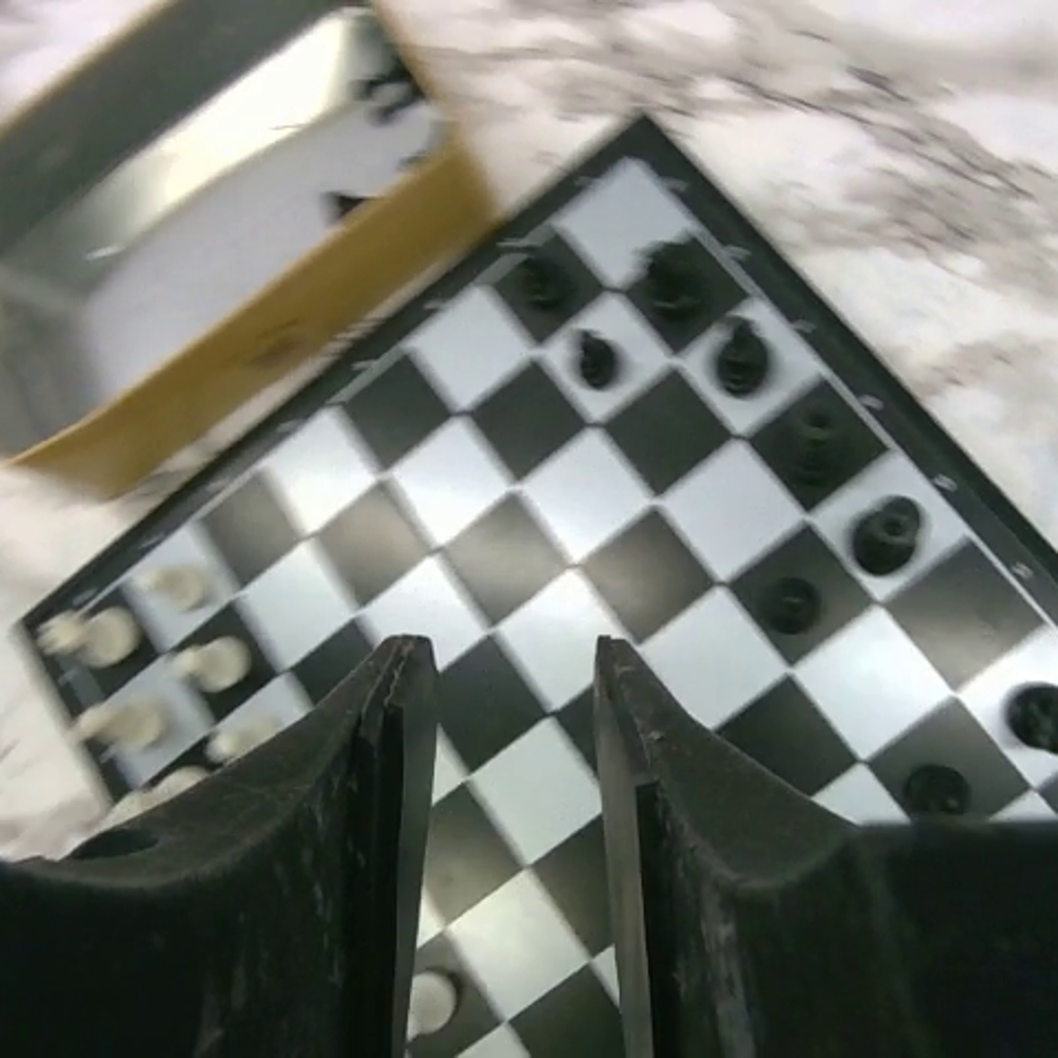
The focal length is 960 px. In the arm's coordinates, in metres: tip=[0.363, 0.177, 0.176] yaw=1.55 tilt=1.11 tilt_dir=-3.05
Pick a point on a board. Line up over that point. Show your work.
Board: at (673, 483)
Going straight down, the gripper lands at: (646, 704)
Offset right in the picture ≈ 0.014 m
Offset up in the picture ≈ 0.064 m
Picture right, in the arm's axes = (cos(yaw), sin(yaw)) = (cos(1.55), sin(1.55)) = (0.021, 1.000)
Picture up, in the arm's axes = (-sin(yaw), cos(yaw)) = (-1.000, 0.021)
Move = offset right · picture right + offset up · picture up = 0.014 · (0.021, 1.000) + 0.064 · (-1.000, 0.021) = (-0.064, 0.015) m
New position = tip + move = (0.363, 0.177) + (-0.064, 0.015) = (0.299, 0.192) m
Distance to move = √((-0.064)² + 0.015²) = 0.066 m
Lined up to begin with (within 0.02 m)? 0.066 ≥ 0.02, so no
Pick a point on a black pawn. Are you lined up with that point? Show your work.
Black pawn: at (1043, 706)
Going straight down, the gripper lands at: (646, 704)
Offset right in the picture ≈ 0.109 m
Offset up in the picture ≈ -0.005 m
Picture right, in the arm's axes = (cos(yaw), sin(yaw)) = (cos(1.55), sin(1.55)) = (0.021, 1.000)
Picture up, in the arm's axes = (-sin(yaw), cos(yaw)) = (-1.000, 0.021)
Move = offset right · picture right + offset up · picture up = 0.109 · (0.021, 1.000) + (-0.005) · (-1.000, 0.021) = (0.007, 0.109) m
New position = tip + move = (0.363, 0.177) + (0.007, 0.109) = (0.370, 0.286) m
Distance to move = √(0.007² + 0.109²) = 0.109 m
Lined up (within 0.02 m)? 0.109 ≥ 0.02, so no
